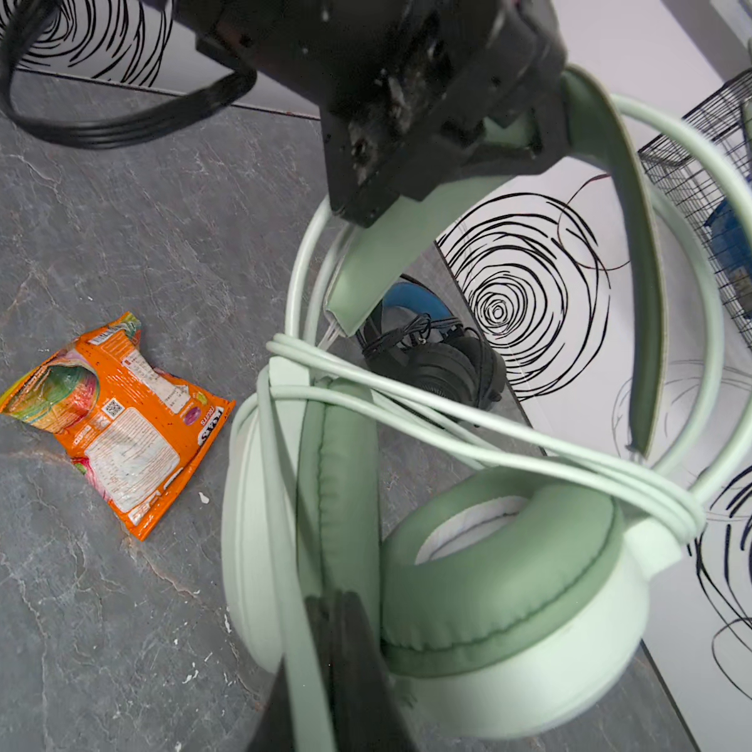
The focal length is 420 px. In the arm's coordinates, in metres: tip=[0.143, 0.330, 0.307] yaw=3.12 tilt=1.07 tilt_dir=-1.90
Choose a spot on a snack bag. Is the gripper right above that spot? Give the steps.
Snack bag: pixel (133, 421)
Spot straight below the gripper: (128, 626)
Error right in the image ≈ -0.031 m
Error up in the image ≈ 0.131 m
Image right, in the arm's axes = (cos(yaw), sin(yaw)) = (cos(3.12), sin(3.12)) = (-1.000, 0.022)
Image up, in the arm's axes = (-sin(yaw), cos(yaw)) = (-0.022, -1.000)
Move = error right * image right + error up * image up = -0.031 * (-1.000, 0.022) + 0.131 * (-0.022, -1.000) = (0.028, -0.132) m
Target = tip + move = (0.143, 0.330) + (0.028, -0.132) = (0.171, 0.198) m
Distance to move = sqrt(0.028^2 + (-0.132)^2) = 0.135 m
Lined up (within 0.02 m)? 0.135 >= 0.02, so no
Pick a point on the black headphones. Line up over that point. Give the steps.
Black headphones: pixel (459, 369)
Spot straight below the gripper: (128, 626)
Error right in the image ≈ 0.286 m
Error up in the image ≈ 0.238 m
Image right, in the arm's axes = (cos(yaw), sin(yaw)) = (cos(3.12), sin(3.12)) = (-1.000, 0.022)
Image up, in the arm's axes = (-sin(yaw), cos(yaw)) = (-0.022, -1.000)
Move = error right * image right + error up * image up = 0.286 * (-1.000, 0.022) + 0.238 * (-0.022, -1.000) = (-0.291, -0.232) m
Target = tip + move = (0.143, 0.330) + (-0.291, -0.232) = (-0.148, 0.098) m
Distance to move = sqrt((-0.291)^2 + (-0.232)^2) = 0.372 m
Lined up before moving (within 0.02 m)? 0.372 >= 0.02, so no
